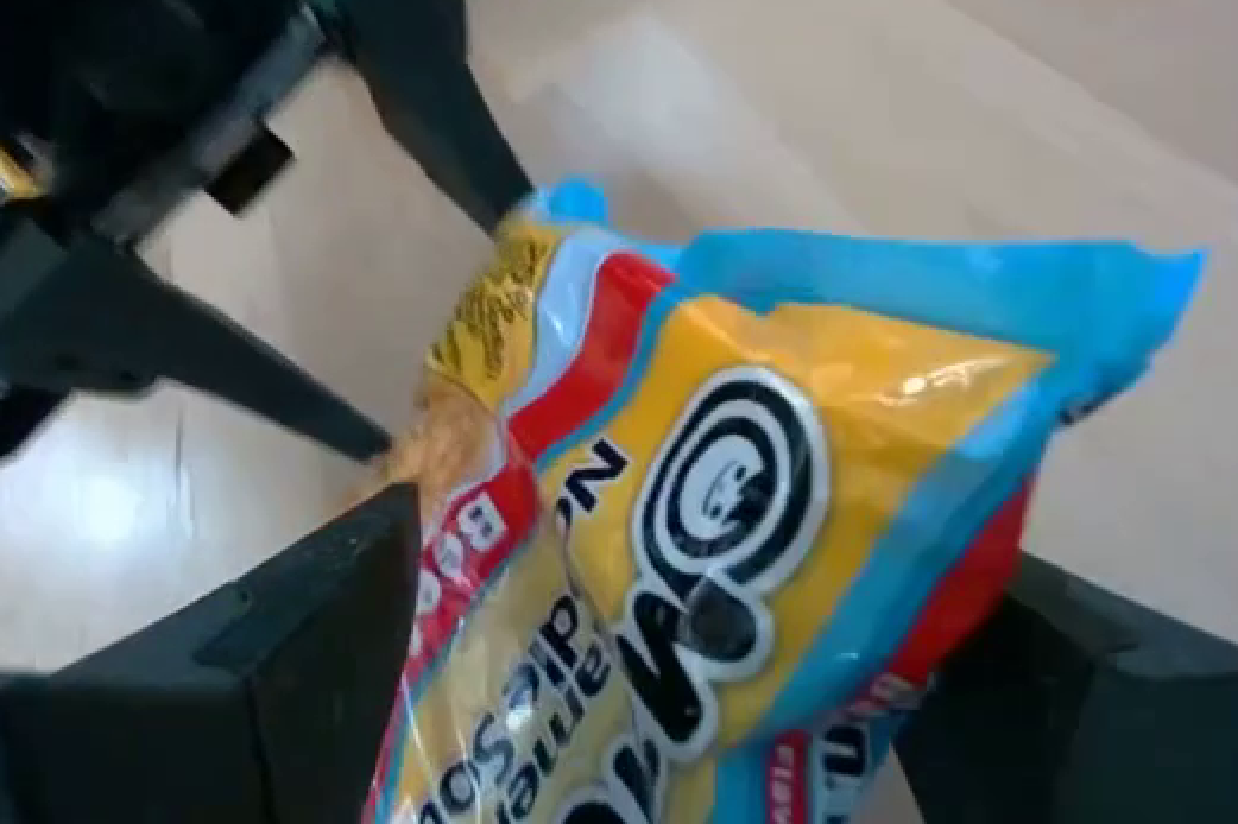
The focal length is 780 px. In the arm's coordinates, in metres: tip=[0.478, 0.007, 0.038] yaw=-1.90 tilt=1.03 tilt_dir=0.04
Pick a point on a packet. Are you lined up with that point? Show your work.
Packet: at (737, 516)
Spot straight below the gripper: (617, 527)
Gap right in the picture ≈ 0.023 m
Gap up in the picture ≈ -0.011 m
Picture right, in the arm's axes = (cos(yaw), sin(yaw)) = (cos(-1.90), sin(-1.90)) = (-0.323, -0.946)
Picture up, in the arm's axes = (-sin(yaw), cos(yaw)) = (0.946, -0.323)
Move = gap right × picture right + gap up × picture up = 0.023 × (-0.323, -0.946) + (-0.011) × (0.946, -0.323) = (-0.018, -0.018) m
New position = tip + move = (0.478, 0.007) + (-0.018, -0.018) = (0.460, -0.011) m
Distance to move = √((-0.018)² + (-0.018)²) = 0.025 m
Lined up (within 0.02 m)? 0.025 ≥ 0.02, so no
